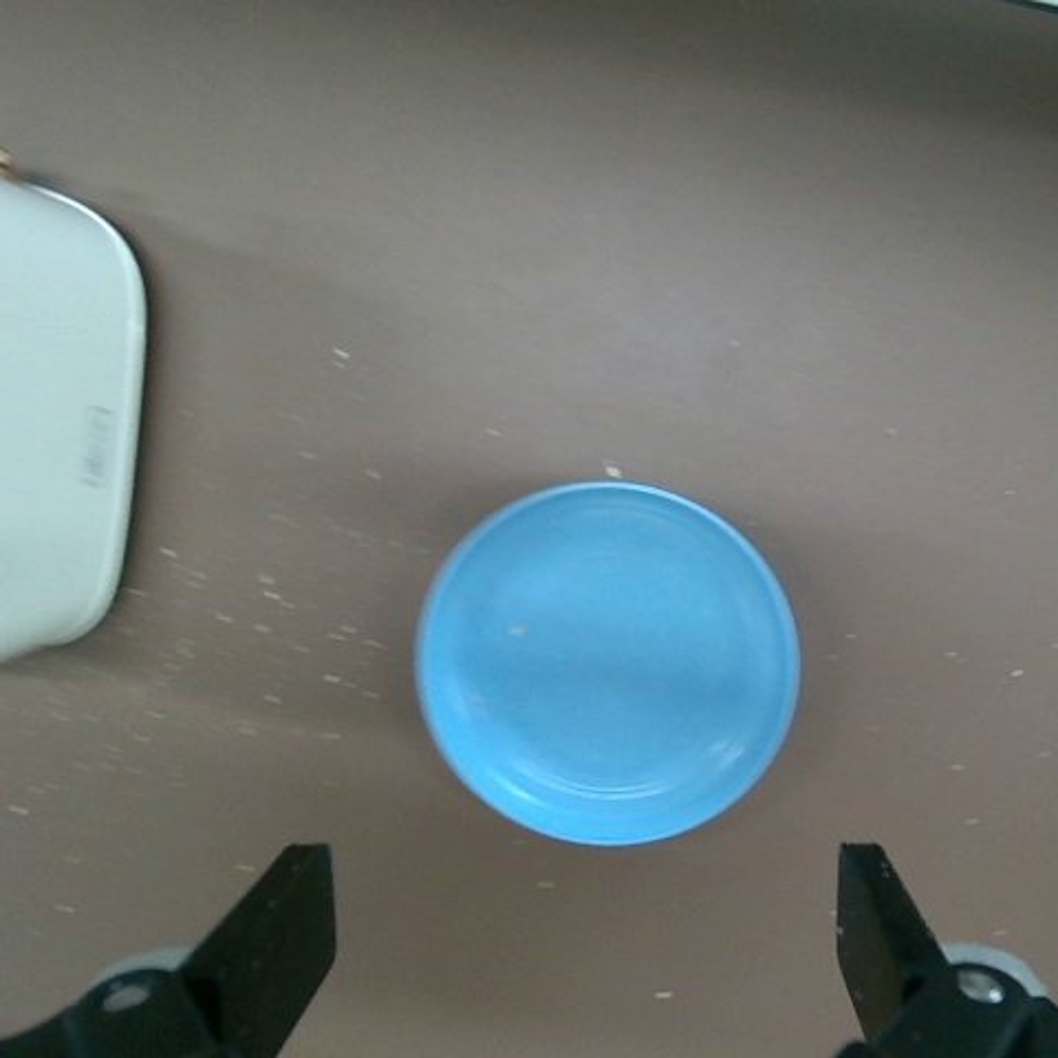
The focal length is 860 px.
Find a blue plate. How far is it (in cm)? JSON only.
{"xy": [607, 660], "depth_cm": 46.8}
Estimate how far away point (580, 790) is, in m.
0.476
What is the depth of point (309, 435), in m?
0.455
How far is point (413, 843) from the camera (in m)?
0.493
